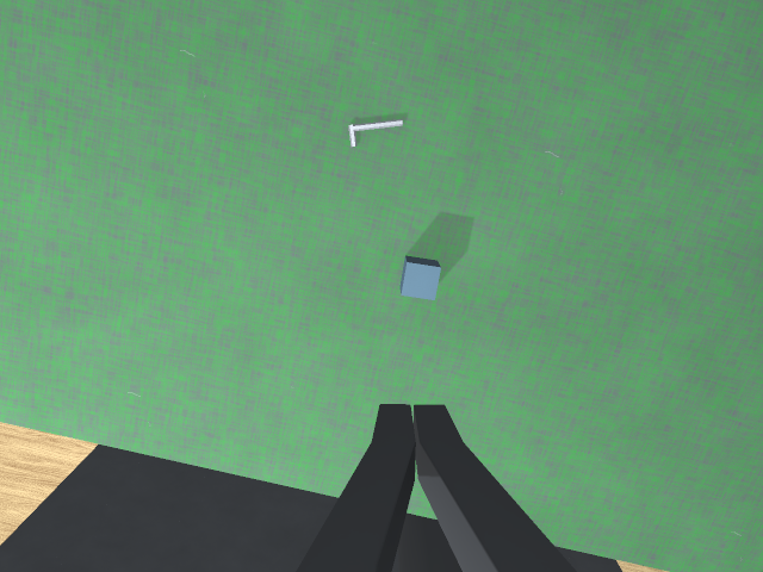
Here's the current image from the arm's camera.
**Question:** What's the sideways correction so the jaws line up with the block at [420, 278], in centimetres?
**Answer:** Something like 1.5 centimetres right.

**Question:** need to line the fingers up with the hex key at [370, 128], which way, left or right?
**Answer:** Hmm, left.

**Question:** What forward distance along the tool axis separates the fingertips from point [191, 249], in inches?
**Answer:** Roughly 7.2 inches.

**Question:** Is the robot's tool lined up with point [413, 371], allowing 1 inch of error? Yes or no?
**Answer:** No

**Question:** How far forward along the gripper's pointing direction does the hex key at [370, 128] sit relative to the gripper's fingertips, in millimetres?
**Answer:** The hex key at [370, 128] is 178 millimetres ahead.

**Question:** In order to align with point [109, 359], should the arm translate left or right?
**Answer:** Left, no doubt.

